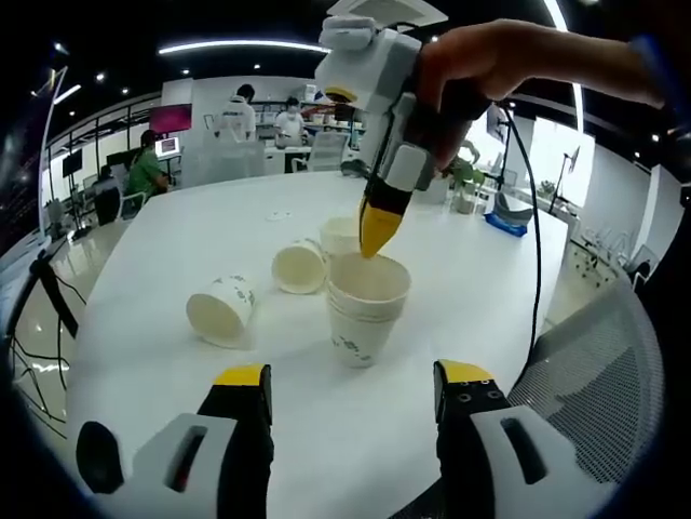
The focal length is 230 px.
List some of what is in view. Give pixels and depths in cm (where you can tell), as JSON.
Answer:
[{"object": "white tabletop", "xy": [162, 261], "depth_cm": 34.2}, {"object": "grey mesh chair", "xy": [605, 368]}]

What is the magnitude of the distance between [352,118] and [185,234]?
3.968 m

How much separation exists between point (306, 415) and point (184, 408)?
0.411 feet

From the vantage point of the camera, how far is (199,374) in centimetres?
18.0

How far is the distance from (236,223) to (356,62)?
499mm

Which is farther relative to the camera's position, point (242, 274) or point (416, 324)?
point (242, 274)

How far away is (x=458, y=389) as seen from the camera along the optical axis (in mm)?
75

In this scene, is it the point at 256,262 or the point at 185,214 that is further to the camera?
the point at 185,214

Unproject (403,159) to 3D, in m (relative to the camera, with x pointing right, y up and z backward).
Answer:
(0.034, 0.067, -0.140)

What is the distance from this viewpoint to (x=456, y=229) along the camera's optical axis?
620 millimetres

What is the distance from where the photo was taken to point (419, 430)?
0.161m

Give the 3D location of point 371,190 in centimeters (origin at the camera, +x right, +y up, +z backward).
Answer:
(1.5, 5.1, -16.6)

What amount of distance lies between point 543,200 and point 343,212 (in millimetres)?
3382

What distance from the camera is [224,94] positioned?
3018 mm

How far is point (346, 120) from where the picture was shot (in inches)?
139.60

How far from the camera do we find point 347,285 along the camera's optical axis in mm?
204

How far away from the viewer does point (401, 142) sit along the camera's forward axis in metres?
0.137

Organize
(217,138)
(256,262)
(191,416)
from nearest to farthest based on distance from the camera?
1. (191,416)
2. (256,262)
3. (217,138)
